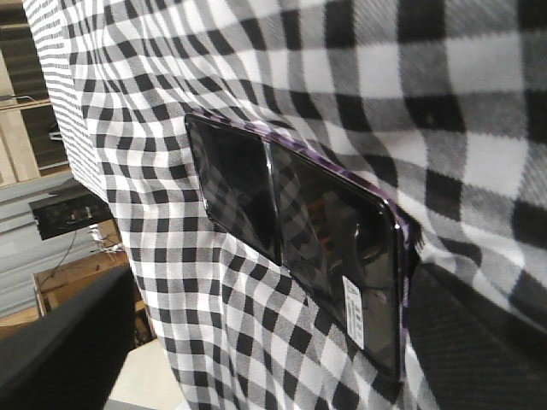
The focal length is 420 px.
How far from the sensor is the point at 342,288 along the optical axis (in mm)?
154

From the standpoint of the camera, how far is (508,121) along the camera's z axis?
0.069m

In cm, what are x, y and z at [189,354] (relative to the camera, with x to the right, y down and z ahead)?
(-5.8, 11.0, 28.7)

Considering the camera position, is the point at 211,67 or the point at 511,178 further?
the point at 211,67

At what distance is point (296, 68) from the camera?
0.105 m

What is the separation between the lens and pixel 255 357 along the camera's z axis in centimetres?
22.9

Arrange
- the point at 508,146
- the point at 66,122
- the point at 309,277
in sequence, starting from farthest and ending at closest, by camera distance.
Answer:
1. the point at 66,122
2. the point at 309,277
3. the point at 508,146

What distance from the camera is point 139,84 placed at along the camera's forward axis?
0.245 metres

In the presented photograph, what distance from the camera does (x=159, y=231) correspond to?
29.0 centimetres

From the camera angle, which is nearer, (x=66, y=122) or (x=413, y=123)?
(x=413, y=123)

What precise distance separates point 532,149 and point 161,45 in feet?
0.529

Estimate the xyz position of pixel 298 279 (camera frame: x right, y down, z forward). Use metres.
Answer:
(0.010, 0.038, 0.181)

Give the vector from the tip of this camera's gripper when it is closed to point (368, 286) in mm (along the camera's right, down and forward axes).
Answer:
(31, 1, 19)

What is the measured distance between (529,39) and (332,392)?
0.158 metres

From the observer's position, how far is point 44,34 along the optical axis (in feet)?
3.287

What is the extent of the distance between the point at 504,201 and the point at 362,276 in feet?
0.229

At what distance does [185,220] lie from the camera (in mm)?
286

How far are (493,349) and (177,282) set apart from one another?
0.233 m

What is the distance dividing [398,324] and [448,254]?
0.113ft

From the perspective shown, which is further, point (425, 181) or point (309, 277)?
point (309, 277)

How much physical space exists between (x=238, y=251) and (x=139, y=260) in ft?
0.257

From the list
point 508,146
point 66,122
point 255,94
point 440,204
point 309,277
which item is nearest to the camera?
point 508,146

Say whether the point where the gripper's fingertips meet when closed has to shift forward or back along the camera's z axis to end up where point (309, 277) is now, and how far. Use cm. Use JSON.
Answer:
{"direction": "forward", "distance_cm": 5.3}

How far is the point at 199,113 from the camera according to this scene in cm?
22.1

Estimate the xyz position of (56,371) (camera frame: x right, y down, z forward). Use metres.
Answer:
(-0.040, 0.033, 0.078)

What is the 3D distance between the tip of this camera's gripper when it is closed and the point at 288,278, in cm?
10.3

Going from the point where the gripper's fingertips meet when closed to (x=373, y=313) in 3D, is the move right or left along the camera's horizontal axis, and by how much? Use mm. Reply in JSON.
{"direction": "right", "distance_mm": 32}
